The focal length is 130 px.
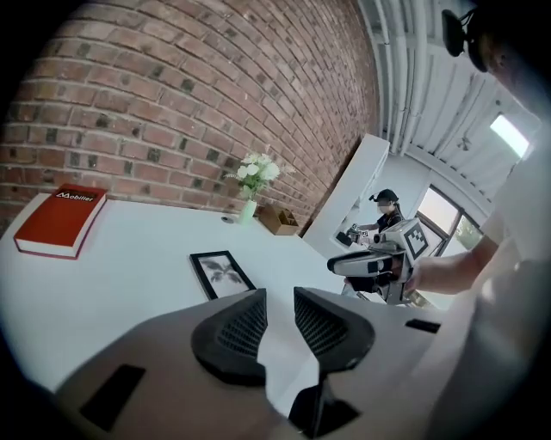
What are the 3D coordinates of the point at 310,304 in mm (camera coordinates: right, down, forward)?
(23, 58, 80)

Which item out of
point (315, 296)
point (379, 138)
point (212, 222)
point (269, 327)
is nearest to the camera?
point (315, 296)

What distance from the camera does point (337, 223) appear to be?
1212 mm

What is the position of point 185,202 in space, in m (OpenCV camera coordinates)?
(-0.362, -0.078, 0.447)

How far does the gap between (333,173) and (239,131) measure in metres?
1.037

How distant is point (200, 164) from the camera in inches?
16.14

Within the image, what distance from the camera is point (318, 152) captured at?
83.5 cm

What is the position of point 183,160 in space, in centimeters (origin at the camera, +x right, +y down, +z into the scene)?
(-31.8, -21.0, 36.1)

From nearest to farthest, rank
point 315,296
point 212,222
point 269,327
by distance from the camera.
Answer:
point 315,296, point 269,327, point 212,222

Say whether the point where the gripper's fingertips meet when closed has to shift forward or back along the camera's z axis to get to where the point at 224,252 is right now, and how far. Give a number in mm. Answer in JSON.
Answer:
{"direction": "forward", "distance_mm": 244}

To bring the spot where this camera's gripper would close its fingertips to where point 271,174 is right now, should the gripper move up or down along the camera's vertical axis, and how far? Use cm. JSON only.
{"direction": "up", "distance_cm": 23.7}

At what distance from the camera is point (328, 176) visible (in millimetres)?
1154

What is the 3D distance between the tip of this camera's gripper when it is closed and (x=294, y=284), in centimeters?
35.1

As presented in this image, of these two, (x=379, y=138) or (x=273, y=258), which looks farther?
(x=379, y=138)

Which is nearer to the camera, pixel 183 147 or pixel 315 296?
pixel 315 296

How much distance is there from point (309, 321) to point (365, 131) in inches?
73.94

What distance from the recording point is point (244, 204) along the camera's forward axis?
26.27 inches

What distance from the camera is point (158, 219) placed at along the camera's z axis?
12.64 inches

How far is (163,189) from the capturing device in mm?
361

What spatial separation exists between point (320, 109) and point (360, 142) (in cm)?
98.0

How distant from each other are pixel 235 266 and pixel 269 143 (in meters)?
0.543

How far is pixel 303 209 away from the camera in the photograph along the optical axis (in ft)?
3.873

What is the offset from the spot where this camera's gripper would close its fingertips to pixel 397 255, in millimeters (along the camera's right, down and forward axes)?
(196, 4, 62)

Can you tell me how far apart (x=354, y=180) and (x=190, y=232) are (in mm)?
1350

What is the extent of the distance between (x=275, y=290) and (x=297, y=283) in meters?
0.109

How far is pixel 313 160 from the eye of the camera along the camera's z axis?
85.5 centimetres
